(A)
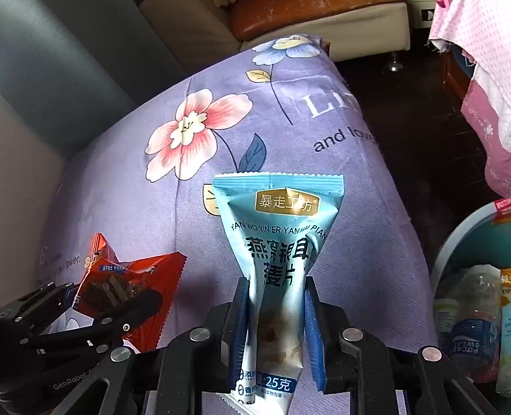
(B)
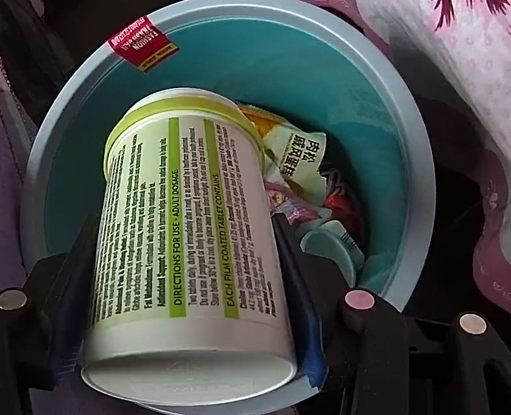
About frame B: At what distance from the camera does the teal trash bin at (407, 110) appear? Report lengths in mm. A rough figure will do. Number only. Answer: 176
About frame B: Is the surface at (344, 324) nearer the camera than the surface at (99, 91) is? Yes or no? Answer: Yes
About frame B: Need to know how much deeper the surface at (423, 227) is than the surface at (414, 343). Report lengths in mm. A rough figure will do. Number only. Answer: 89
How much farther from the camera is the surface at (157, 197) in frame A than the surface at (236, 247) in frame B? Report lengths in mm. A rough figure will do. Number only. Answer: 201
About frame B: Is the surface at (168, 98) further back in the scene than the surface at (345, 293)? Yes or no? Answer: Yes
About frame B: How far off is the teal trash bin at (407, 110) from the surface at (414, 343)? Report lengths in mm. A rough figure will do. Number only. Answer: 128
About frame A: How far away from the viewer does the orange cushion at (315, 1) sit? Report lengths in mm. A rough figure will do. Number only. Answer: 667
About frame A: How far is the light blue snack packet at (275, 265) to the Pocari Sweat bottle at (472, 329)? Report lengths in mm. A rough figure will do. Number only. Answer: 263
